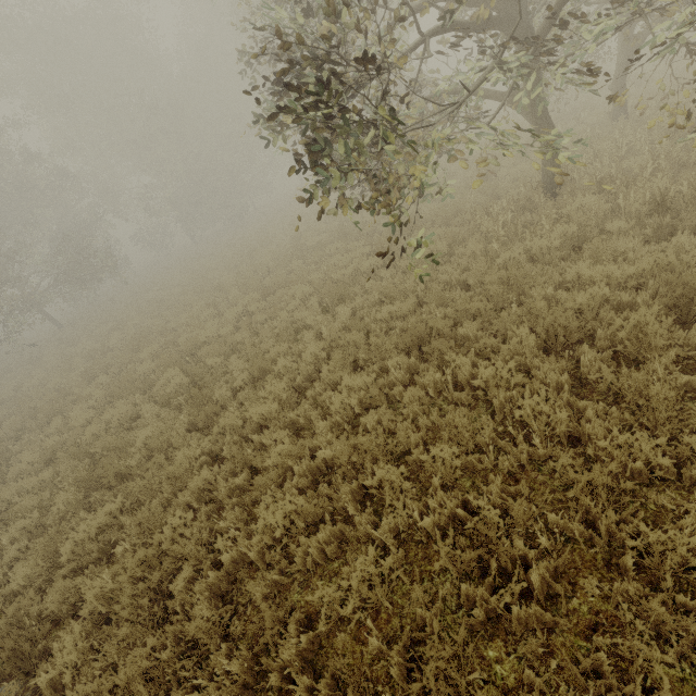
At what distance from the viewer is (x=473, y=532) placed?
12.0 ft

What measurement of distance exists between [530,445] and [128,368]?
41.3 ft

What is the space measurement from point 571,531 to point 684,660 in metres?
1.00

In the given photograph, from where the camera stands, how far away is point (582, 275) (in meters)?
6.00

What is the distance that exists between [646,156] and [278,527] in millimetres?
11131

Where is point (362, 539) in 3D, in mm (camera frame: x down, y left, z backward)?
(2305, -176, -4180)

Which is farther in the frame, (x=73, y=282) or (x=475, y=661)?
(x=73, y=282)

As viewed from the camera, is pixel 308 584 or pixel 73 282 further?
pixel 73 282

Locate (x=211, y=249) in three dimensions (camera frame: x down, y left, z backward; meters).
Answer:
(-7.66, 10.63, -27.09)

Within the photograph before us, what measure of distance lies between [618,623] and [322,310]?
28.2 feet

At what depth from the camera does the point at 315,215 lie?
67.0 feet

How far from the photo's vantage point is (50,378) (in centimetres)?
1559

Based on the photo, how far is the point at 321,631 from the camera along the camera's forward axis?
3.50 metres

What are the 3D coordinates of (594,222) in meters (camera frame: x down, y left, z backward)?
(-2.58, -5.07, -7.16)

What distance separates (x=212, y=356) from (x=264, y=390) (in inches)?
125

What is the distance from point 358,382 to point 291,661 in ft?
12.1

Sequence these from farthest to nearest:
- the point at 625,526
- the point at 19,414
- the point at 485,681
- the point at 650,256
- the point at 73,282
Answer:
the point at 73,282 > the point at 19,414 > the point at 650,256 > the point at 625,526 > the point at 485,681

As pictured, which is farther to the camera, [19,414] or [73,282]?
[73,282]

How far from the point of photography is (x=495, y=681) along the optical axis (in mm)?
2820

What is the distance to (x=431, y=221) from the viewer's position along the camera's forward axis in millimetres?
11477

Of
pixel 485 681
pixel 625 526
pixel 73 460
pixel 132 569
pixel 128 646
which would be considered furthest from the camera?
pixel 73 460

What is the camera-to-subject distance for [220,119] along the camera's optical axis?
29438mm

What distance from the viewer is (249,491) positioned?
18.4 feet
